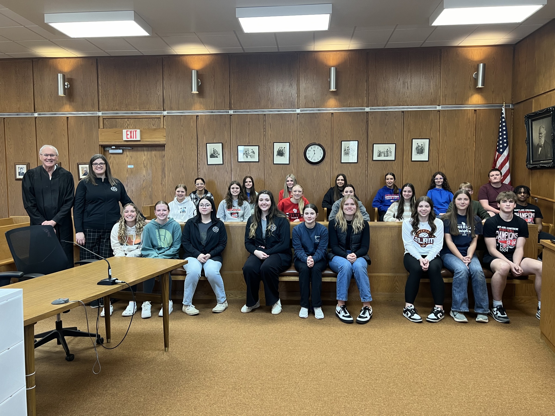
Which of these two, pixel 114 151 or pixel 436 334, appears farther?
pixel 114 151

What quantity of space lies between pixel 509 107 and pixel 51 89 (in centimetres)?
907

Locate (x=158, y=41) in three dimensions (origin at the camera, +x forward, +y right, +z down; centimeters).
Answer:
(641, -212, -298)

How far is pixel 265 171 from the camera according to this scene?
7309 millimetres

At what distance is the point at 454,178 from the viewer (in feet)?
22.9

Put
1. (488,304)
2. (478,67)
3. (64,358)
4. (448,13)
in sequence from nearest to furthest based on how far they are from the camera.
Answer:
(64,358)
(488,304)
(448,13)
(478,67)

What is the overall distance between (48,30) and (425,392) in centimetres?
718

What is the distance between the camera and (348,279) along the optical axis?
397 cm

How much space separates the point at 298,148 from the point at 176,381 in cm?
531

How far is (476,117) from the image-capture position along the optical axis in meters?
6.84

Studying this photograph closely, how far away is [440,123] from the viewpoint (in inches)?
272

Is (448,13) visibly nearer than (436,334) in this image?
No

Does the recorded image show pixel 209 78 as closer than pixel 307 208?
No

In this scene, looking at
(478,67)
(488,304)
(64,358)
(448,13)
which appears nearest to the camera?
(64,358)

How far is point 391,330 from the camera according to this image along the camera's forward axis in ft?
11.7

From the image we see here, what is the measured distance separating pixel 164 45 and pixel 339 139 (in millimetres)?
3741

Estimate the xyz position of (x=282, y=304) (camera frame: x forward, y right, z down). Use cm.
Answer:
(438, 6, 119)

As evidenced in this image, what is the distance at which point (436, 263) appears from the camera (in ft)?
12.9

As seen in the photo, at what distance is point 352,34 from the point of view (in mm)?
6117

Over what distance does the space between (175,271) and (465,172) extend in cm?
572

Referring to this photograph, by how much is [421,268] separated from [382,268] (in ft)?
2.19

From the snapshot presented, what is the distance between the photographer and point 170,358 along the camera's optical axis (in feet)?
9.89

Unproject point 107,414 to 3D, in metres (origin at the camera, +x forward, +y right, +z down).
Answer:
(2.26, -1.07, 1.31)
